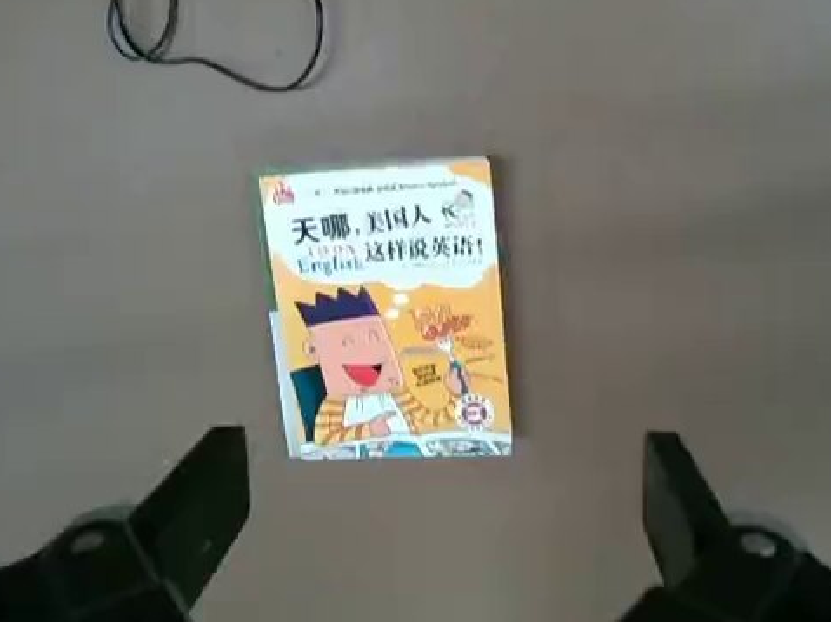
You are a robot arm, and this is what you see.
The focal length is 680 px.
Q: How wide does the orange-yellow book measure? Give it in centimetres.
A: Around 18.4 centimetres.
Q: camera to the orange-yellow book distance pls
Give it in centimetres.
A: Around 53.2 centimetres.
